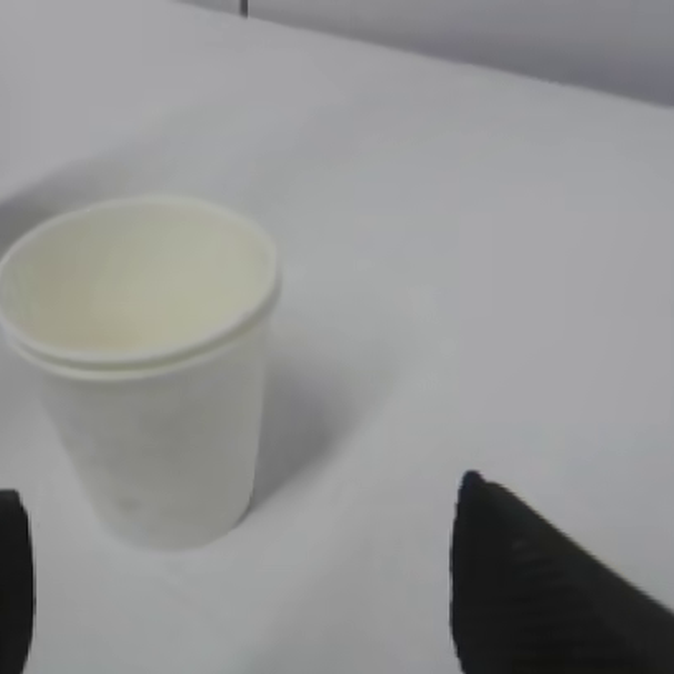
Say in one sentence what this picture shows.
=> The picture shows an off-white cup standing on a pale surface, with dark gripper fingers at the lower edges.
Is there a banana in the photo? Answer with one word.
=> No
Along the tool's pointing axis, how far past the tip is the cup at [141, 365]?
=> 0.076 meters
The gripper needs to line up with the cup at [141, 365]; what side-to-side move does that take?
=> left 0.023 meters
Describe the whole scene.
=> A plain off-white cup with a doubled rim stands upright on a pale surface, with soft shadows around it. Two dark gripper fingers reach in from the bottom left and bottom right. A light-colored panel or wall runs along the top edge.
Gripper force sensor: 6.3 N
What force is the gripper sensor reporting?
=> The gripper force sensor reports 6.3 N.
